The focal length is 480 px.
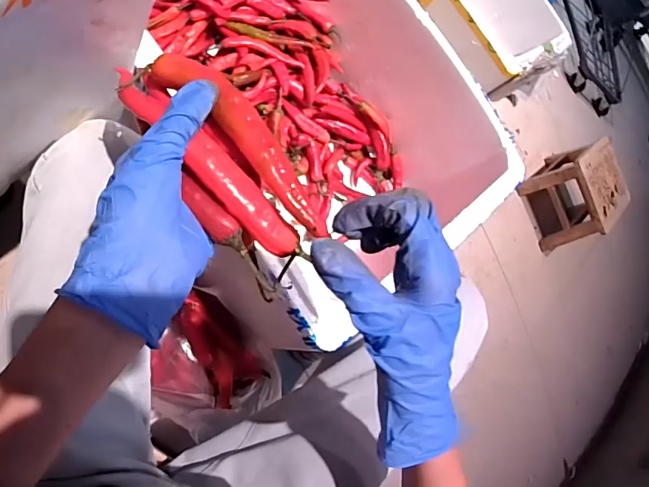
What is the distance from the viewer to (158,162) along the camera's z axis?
22.2 centimetres

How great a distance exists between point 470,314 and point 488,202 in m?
0.192

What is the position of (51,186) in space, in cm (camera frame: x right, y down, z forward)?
(-22.0, -4.9, 33.9)

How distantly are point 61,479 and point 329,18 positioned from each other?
0.761 metres

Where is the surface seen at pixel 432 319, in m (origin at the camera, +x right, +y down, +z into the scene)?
(0.059, 0.039, 0.245)

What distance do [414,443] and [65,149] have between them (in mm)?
346

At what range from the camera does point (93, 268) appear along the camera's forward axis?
19.7 centimetres

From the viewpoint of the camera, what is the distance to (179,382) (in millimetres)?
632

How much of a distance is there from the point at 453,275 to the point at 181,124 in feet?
0.543

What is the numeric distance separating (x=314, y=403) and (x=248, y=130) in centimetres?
29.9

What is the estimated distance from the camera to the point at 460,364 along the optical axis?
45.6 centimetres

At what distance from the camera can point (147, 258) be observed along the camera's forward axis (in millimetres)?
206

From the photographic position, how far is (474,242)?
3.640 ft

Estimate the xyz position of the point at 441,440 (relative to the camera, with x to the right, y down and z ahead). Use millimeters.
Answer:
(81, 120, 278)

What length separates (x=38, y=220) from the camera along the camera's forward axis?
340 millimetres

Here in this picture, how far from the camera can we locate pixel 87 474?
0.350m

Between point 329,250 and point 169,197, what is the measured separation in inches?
3.24

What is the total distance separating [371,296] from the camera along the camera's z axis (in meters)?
0.242
